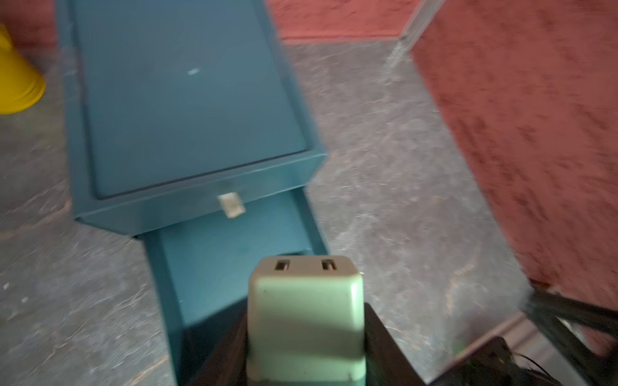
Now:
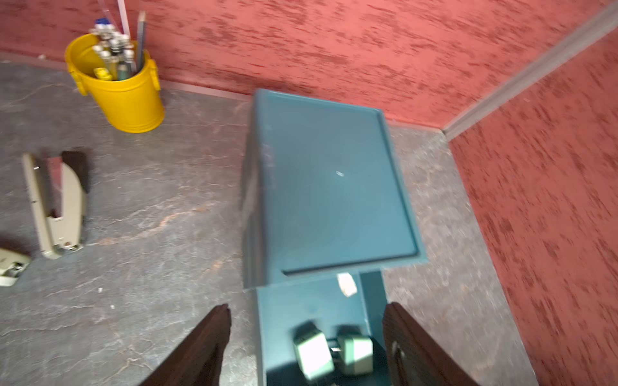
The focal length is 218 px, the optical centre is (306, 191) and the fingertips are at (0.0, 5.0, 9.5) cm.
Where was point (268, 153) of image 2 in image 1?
[69, 58]
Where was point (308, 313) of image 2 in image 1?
[239, 254]
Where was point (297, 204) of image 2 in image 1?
[122, 115]
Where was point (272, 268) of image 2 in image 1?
[79, 195]
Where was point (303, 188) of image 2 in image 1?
[130, 94]
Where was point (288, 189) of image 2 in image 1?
[106, 99]
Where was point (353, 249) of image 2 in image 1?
[212, 157]
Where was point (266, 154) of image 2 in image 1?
[65, 59]
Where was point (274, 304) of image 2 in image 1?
[184, 253]
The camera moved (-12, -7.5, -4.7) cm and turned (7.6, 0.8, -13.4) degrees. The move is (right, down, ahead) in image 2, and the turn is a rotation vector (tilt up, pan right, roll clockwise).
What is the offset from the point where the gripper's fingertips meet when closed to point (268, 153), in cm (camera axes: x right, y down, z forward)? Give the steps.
In image 1: (69, 58)
Lens distortion: small
With the camera's turn undone = (69, 58) rotated by (-7.6, -0.8, 13.4) degrees = (114, 47)
Parallax in x = 114 - 268 = -154 px
Pixels from centre = 114 - 306 = -192 px
Depth = (focal length × move right - pixels from centre × move ahead) / parallax = (218 × (-12) - (-192) × (-4.7)) / (-154) = (-2616 - 902.4) / (-154) = -3518.4 / (-154) = 22.8 cm
Right of the camera ≈ -4.0 cm
Down from the camera ≈ -3.7 cm
Offset = (right, down, depth) - fingertips = (-4.0, -3.7, 22.8) - (0.0, 5.0, 9.5) = (-4.0, -8.7, 13.3) cm
Between the fingers? no
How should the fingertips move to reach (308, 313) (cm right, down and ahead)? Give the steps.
In image 1: (239, 254)
Lens distortion: small
With the camera's turn undone = (239, 254) rotated by (-7.6, -0.8, 13.4) degrees = (216, 268)
Parallax in x = 216 - 308 = -92 px
Pixels from centre = 216 - 306 = -90 px
Depth = (focal length × move right - pixels from centre × move ahead) / parallax = (218 × (-12) - (-90) × (-4.7)) / (-92) = (-2616 - 423) / (-92) = -3039 / (-92) = 33.0 cm
Right of the camera ≈ 0.3 cm
Down from the camera ≈ 17.3 cm
Offset = (right, down, depth) - fingertips = (0.3, 17.3, 33.0) - (0.0, 5.0, 9.5) = (0.3, 12.3, 23.5) cm
Between the fingers? no
